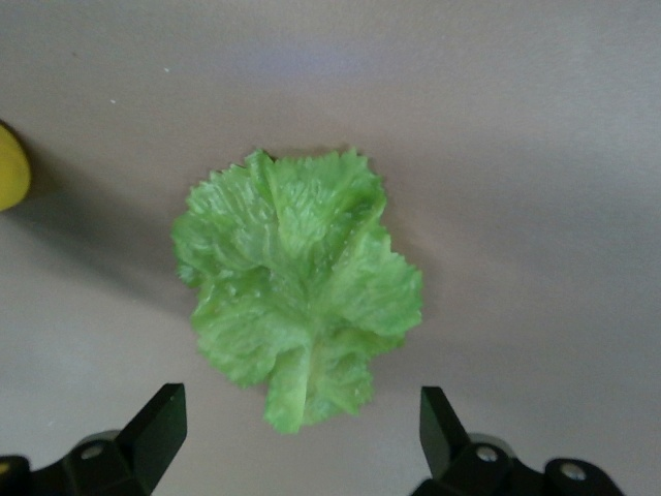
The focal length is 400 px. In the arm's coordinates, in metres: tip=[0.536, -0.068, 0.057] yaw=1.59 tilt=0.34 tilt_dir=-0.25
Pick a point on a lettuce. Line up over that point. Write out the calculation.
Lettuce: at (306, 295)
Spot straight below the gripper: (316, 341)
Error right in the picture ~ -0.005 m
Error up in the picture ~ 0.025 m
Picture right, in the arm's axes = (cos(yaw), sin(yaw)) = (cos(1.59), sin(1.59)) = (-0.019, 1.000)
Picture up, in the arm's axes = (-sin(yaw), cos(yaw)) = (-1.000, -0.019)
Move = error right * picture right + error up * picture up = -0.005 * (-0.019, 1.000) + 0.025 * (-1.000, -0.019) = (-0.025, -0.005) m
Target = tip + move = (0.536, -0.068) + (-0.025, -0.005) = (0.511, -0.073) m
Length of the move = sqrt((-0.025)**2 + (-0.005)**2) = 0.025 m
Lined up to begin with (within 0.02 m)? 0.025 >= 0.02, so no
